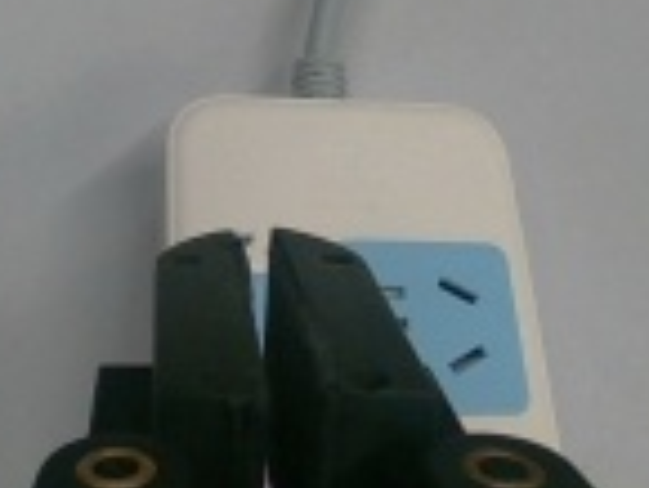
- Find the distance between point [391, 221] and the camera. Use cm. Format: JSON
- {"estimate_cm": 19.6}
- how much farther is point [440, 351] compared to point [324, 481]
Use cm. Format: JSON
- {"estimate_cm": 10.6}
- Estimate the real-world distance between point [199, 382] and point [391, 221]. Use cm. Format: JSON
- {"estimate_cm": 12.0}
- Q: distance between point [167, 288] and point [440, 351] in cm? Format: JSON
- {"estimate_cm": 9.9}
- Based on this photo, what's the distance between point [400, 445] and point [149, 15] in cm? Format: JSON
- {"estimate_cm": 18.2}
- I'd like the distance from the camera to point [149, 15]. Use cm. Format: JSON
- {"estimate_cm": 23.9}
